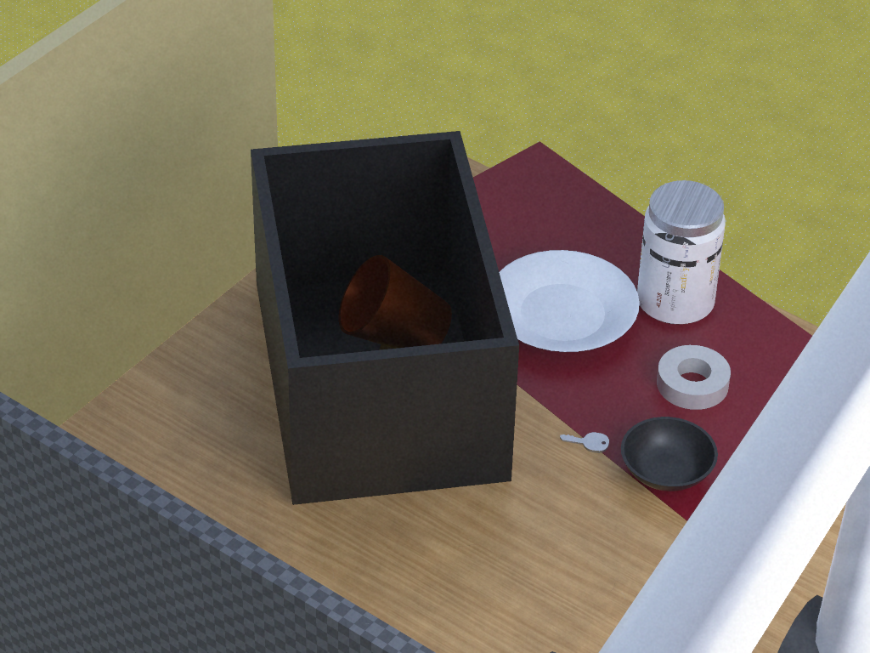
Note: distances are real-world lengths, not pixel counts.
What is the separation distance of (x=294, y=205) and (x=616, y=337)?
333mm

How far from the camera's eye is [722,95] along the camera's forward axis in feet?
13.137

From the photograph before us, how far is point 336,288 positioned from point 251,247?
17.36 inches

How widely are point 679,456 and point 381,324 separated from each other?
11.75 inches

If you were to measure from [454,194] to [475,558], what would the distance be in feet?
1.208

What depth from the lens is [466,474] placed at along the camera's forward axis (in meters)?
2.146

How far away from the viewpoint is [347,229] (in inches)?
90.86

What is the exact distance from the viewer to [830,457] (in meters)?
1.372

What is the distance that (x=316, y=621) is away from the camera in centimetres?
167.8

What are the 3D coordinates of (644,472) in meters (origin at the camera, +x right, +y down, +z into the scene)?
(0.191, 0.133, 2.167)

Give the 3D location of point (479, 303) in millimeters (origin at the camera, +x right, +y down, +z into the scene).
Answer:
(41, -21, 2172)

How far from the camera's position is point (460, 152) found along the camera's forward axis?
2238mm

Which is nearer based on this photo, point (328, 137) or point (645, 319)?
point (645, 319)

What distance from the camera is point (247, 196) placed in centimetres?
271.0

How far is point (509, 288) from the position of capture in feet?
7.658

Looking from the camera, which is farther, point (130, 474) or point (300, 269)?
point (300, 269)

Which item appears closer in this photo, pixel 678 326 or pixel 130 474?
pixel 130 474
